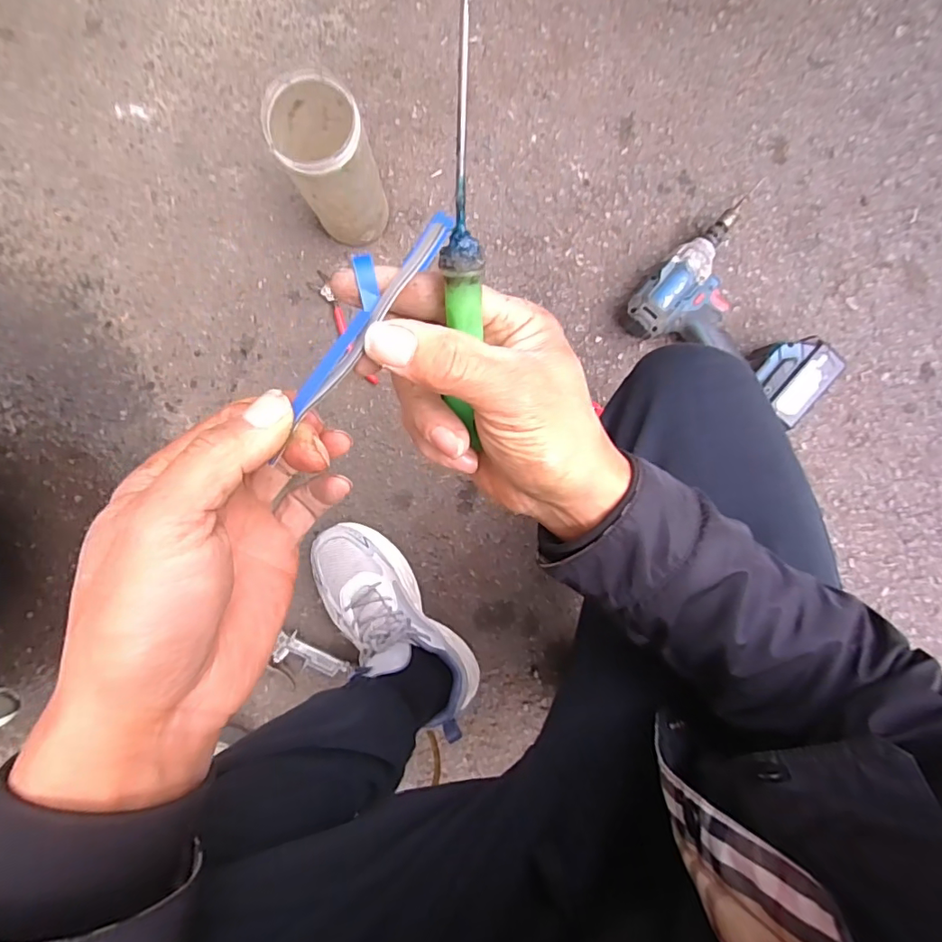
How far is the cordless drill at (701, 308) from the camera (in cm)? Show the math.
Endpoints: (678, 244), (826, 392)
True span ≈ 25.3 cm
Span in pixels = √((826 - 678)² + (392 - 244)²) = 209 px
Focal length ≈ 510 px
Distance from the camera = focal length · true span / span in pixels = 510 · 25.3 / 209 = 61.7 cm
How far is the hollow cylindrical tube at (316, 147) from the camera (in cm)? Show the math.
Endpoints: (295, 71), (353, 247)
True span ≈ 19.6 cm
Span in pixels = √((353 - 295)² + (247 - 71)²) = 185 px
Distance from the camera = focal length · true span / span in pixels = 510 · 19.6 / 185 = 54.0 cm
